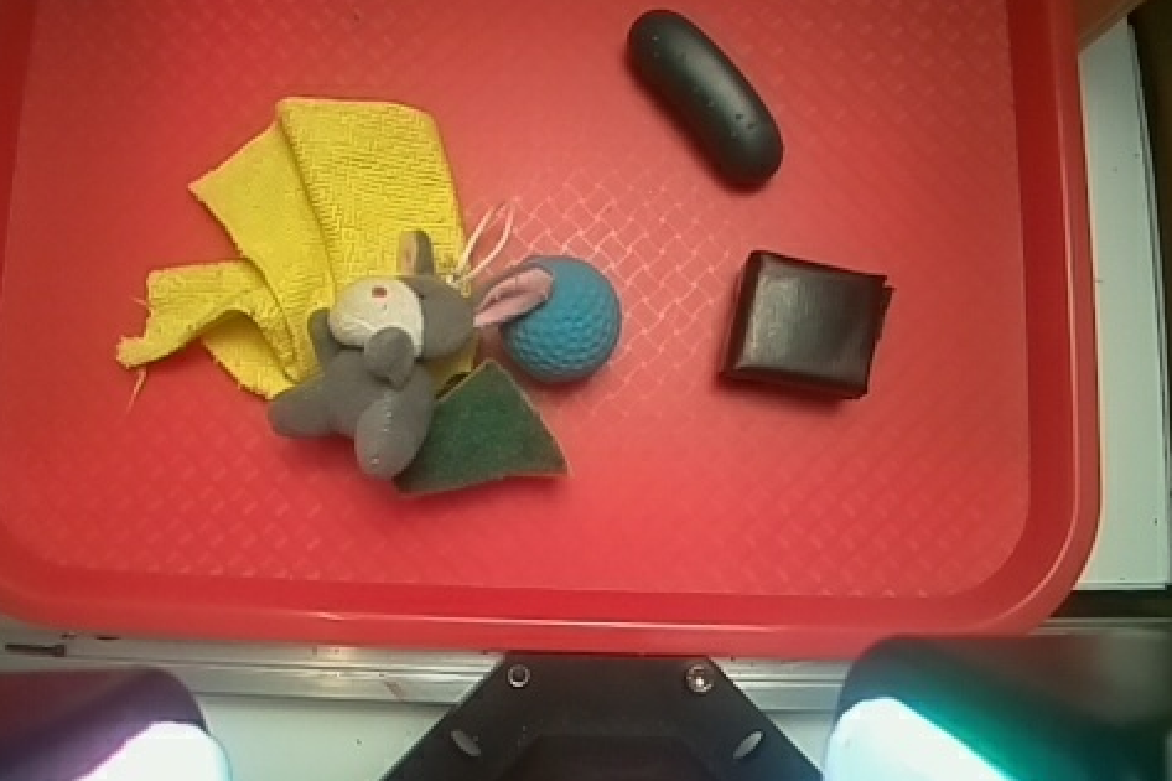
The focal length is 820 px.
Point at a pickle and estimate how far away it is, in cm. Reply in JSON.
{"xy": [704, 97], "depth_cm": 27.9}
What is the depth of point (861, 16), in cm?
29.7
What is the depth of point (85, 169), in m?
0.294
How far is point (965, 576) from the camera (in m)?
0.280
